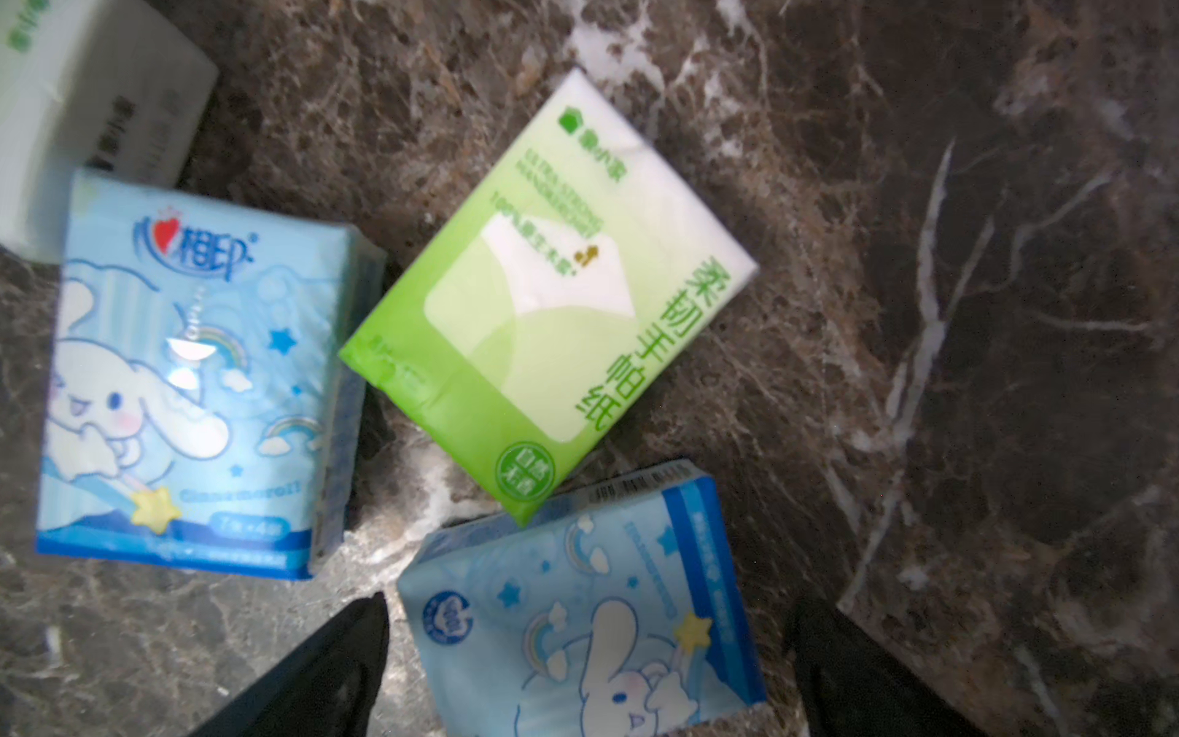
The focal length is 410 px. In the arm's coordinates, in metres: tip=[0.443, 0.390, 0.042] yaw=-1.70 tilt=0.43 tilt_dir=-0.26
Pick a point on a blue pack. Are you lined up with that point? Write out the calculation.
Blue pack: at (586, 612)
Where the gripper would land: (586, 612)
Gap right in the image ≈ 0.001 m
Gap up in the image ≈ 0.003 m
Image right, in the arm's axes = (cos(yaw), sin(yaw)) = (cos(-1.70), sin(-1.70)) = (-0.129, -0.992)
Image up, in the arm's axes = (-sin(yaw), cos(yaw)) = (0.992, -0.129)
Move = gap right × image right + gap up × image up = 0.001 × (-0.129, -0.992) + 0.003 × (0.992, -0.129) = (0.003, -0.001) m
Goal = tip + move = (0.443, 0.390) + (0.003, -0.001) = (0.446, 0.389) m
Distance to move = √(0.003² + (-0.001)²) = 0.003 m
Lined up (within 0.02 m)? 0.003 < 0.02, so yes
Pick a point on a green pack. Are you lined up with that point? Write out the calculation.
Green pack: at (549, 299)
Where the gripper would land: (586, 612)
Gap right in the image ≈ -0.008 m
Gap up in the image ≈ 0.066 m
Image right, in the arm's axes = (cos(yaw), sin(yaw)) = (cos(-1.70), sin(-1.70)) = (-0.129, -0.992)
Image up, in the arm's axes = (-sin(yaw), cos(yaw)) = (0.992, -0.129)
Move = gap right × image right + gap up × image up = -0.008 × (-0.129, -0.992) + 0.066 × (0.992, -0.129) = (0.067, -0.001) m
Goal = tip + move = (0.443, 0.390) + (0.067, -0.001) = (0.510, 0.389) m
Distance to move = √(0.067² + (-0.001)²) = 0.067 m
Lined up (within 0.02 m)? 0.067 ≥ 0.02, so no
